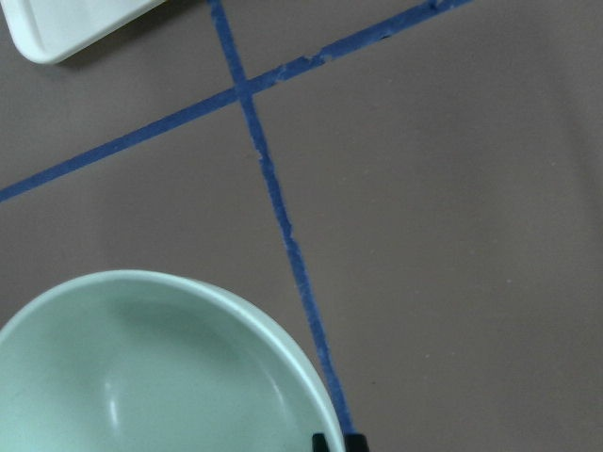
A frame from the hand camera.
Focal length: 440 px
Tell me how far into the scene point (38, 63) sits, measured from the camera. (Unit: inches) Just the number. 13.7
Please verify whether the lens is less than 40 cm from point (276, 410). Yep.
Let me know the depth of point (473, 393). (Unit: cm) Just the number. 27.3
